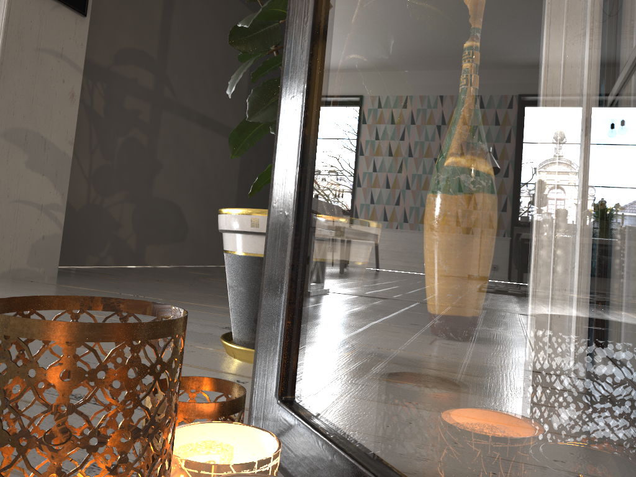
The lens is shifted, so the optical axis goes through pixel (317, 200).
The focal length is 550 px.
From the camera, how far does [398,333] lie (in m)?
0.40

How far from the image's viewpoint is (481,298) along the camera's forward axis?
0.33 meters

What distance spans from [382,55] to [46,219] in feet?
7.43

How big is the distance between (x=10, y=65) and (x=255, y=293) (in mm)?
1703

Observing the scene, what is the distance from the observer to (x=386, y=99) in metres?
0.45

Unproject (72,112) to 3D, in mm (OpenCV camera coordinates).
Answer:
(-1102, -399, 2466)

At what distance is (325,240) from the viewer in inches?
20.6

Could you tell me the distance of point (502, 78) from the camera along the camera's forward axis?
0.33 m

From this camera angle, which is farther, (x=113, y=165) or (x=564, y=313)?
(x=113, y=165)

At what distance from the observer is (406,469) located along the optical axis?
1.22ft

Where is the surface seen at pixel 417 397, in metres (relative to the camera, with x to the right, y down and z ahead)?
(0.07, 0.13, 0.37)

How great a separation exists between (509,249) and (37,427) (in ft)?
1.01

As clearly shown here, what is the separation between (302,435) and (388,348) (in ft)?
0.50

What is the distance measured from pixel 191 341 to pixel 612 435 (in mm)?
1073

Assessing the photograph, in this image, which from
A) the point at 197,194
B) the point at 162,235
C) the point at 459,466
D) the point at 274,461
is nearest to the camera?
the point at 459,466

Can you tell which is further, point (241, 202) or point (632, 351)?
point (241, 202)

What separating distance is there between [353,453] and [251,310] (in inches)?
26.0

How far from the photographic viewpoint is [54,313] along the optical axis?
4.71 feet

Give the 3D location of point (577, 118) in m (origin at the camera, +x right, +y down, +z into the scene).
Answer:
(0.13, -0.04, 0.28)

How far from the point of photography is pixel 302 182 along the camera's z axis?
0.58m

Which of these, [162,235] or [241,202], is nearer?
[162,235]

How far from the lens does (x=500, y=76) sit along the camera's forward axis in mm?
335

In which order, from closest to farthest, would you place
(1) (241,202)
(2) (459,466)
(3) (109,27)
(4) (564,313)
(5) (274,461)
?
(4) (564,313) → (2) (459,466) → (5) (274,461) → (3) (109,27) → (1) (241,202)
